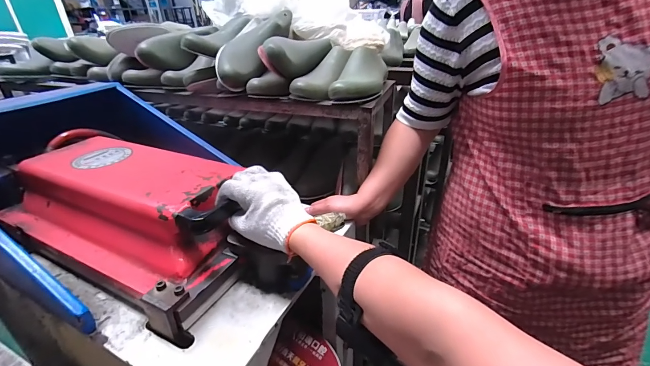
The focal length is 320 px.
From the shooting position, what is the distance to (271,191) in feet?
1.492

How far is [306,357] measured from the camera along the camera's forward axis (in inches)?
27.12

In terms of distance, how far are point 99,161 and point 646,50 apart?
2.930 ft

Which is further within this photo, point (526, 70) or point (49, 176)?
point (49, 176)

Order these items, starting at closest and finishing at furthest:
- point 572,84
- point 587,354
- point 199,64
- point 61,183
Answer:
point 572,84
point 61,183
point 587,354
point 199,64

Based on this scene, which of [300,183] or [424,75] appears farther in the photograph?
[300,183]

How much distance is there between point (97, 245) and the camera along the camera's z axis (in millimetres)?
508

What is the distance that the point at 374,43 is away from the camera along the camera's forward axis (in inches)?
32.62

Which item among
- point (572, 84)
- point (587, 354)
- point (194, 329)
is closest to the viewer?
point (194, 329)

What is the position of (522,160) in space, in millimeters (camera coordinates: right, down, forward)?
(339, -39, 550)

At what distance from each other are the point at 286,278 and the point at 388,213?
628mm

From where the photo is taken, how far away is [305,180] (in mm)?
813

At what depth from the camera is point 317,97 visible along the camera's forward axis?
643 millimetres

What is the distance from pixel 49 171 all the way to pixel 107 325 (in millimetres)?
312

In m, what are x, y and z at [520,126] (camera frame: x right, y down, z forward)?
(0.316, -0.091, 0.520)

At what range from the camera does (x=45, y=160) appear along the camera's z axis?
0.593 meters

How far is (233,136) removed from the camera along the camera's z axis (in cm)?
102.6

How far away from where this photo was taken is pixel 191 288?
421 millimetres

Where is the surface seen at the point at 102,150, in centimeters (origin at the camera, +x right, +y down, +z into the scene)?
(-43.3, -6.4, 62.5)

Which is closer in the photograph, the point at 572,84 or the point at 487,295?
the point at 572,84

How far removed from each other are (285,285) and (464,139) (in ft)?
1.460

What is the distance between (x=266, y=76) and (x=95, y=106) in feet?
1.644

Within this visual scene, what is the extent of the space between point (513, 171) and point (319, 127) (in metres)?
0.605
